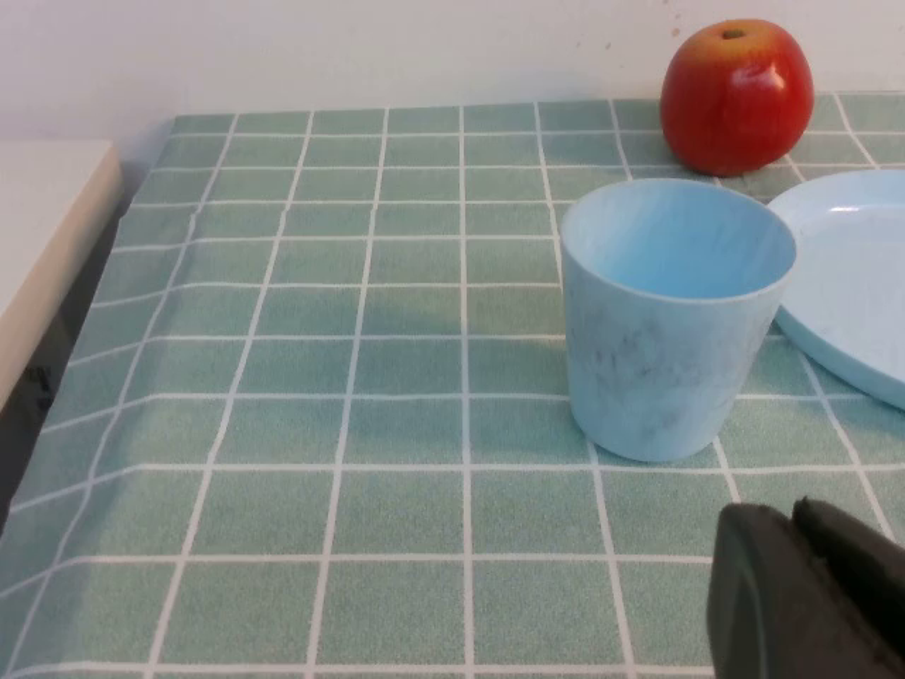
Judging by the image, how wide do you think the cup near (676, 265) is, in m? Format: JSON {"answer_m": 0.069}
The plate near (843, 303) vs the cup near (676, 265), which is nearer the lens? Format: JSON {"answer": "cup"}
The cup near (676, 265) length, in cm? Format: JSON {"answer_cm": 10.6}
